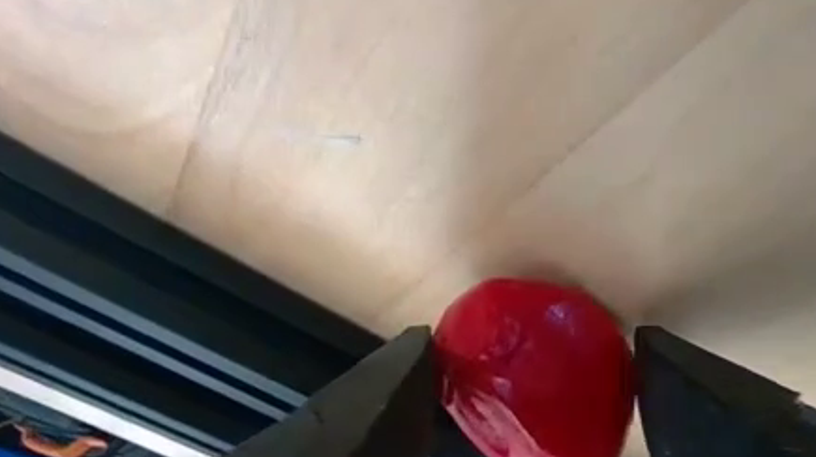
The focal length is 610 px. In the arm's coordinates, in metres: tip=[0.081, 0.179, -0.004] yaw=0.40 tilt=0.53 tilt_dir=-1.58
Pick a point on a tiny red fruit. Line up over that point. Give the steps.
Tiny red fruit: pixel (533, 377)
Where the gripper would land: (538, 365)
Error right in the picture ≈ 0.001 m
Error up in the picture ≈ 0.009 m
Picture right, in the arm's axes = (cos(yaw), sin(yaw)) = (cos(0.40), sin(0.40)) = (0.921, 0.389)
Picture up, in the arm's axes = (-sin(yaw), cos(yaw)) = (-0.389, 0.921)
Move = error right × picture right + error up × picture up = 0.001 × (0.921, 0.389) + 0.009 × (-0.389, 0.921) = (-0.003, 0.009) m
Goal = tip + move = (0.081, 0.179) + (-0.003, 0.009) = (0.078, 0.188) m
Distance to move = √((-0.003)² + 0.009²) = 0.009 m
Already lined up (within 0.02 m)? 0.009 < 0.02, so yes
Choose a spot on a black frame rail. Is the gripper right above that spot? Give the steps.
Black frame rail: pixel (104, 272)
Where the gripper would land: (538, 365)
Error right in the picture ≈ -0.082 m
Error up in the picture ≈ 0.008 m
Picture right, in the arm's axes = (cos(yaw), sin(yaw)) = (cos(0.40), sin(0.40)) = (0.921, 0.389)
Picture up, in the arm's axes = (-sin(yaw), cos(yaw)) = (-0.389, 0.921)
Move = error right × picture right + error up × picture up = -0.082 × (0.921, 0.389) + 0.008 × (-0.389, 0.921) = (-0.079, -0.025) m
Goal = tip + move = (0.081, 0.179) + (-0.079, -0.025) = (0.002, 0.154) m
Distance to move = √((-0.079)² + (-0.025)²) = 0.083 m
Lined up (within 0.02 m)? 0.083 ≥ 0.02, so no
